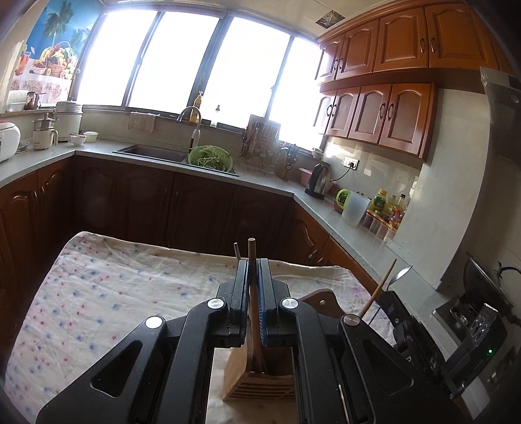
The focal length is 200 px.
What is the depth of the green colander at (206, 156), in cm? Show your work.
True span ≈ 30.9 cm
Endpoints: (189, 153), (233, 161)
Apparent span = √((233 - 189)² + (161 - 153)²) = 45 px
Depth = focal length · true span / apparent span = 200 · 30.9 / 45 = 137.3 cm
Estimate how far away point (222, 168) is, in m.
1.294
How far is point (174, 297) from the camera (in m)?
0.334
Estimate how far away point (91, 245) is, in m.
0.347
